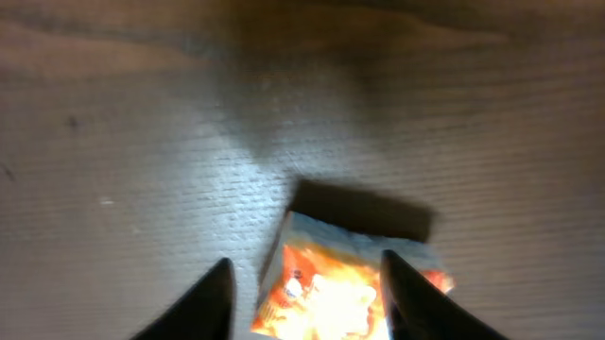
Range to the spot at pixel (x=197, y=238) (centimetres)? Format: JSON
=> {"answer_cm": 14.1}
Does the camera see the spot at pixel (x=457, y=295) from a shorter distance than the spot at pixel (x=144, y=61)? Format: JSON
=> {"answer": false}
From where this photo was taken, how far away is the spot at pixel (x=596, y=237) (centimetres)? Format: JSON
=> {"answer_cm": 14.8}
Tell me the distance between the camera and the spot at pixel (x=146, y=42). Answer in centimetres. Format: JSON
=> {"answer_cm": 10.7}
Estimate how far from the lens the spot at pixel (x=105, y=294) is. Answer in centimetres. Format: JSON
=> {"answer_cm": 15.3}
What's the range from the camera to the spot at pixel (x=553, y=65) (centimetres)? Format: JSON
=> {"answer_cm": 11.4}
